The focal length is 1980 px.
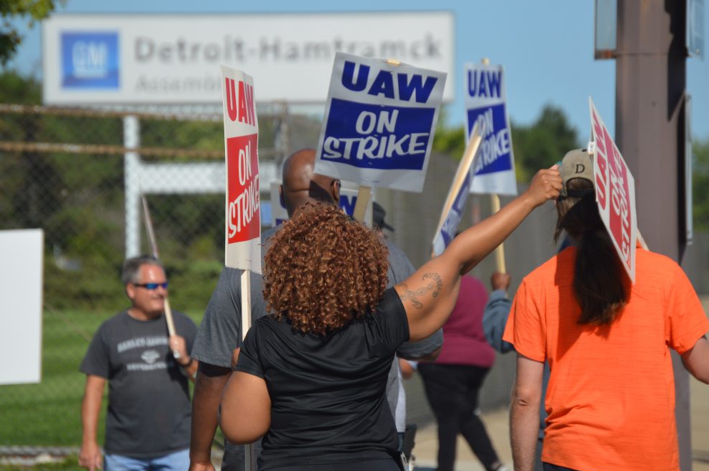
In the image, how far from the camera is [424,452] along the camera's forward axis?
58.8 ft

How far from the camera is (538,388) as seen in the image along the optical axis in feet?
23.1

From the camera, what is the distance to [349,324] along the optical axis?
589 cm

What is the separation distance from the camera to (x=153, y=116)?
1691cm

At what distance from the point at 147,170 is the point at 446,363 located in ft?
91.6

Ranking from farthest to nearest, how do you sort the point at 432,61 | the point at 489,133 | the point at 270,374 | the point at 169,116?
the point at 432,61
the point at 169,116
the point at 489,133
the point at 270,374

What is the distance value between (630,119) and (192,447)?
3.35 m

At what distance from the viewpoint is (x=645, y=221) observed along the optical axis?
31.7ft

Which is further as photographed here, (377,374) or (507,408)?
(507,408)

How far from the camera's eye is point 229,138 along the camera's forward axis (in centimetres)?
686

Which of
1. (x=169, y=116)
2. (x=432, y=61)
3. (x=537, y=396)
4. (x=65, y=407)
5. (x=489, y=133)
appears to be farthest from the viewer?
(x=432, y=61)

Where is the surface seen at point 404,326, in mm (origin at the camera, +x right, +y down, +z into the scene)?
(151, 278, 6007)

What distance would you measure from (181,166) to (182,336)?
1620 centimetres

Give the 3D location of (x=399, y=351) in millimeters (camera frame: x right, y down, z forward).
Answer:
(168, 429, 7331)

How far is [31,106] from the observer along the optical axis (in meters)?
17.2

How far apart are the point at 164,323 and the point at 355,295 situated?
5.75 metres

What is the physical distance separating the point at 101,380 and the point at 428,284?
5340 mm

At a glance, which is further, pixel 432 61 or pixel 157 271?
pixel 432 61

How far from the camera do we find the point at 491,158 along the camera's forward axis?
11.7 m

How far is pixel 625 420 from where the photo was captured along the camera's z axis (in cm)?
664

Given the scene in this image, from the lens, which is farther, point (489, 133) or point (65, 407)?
point (65, 407)

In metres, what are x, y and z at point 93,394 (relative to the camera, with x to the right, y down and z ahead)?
(-1.46, 0.90, 11.12)

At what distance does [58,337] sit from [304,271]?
34221 millimetres
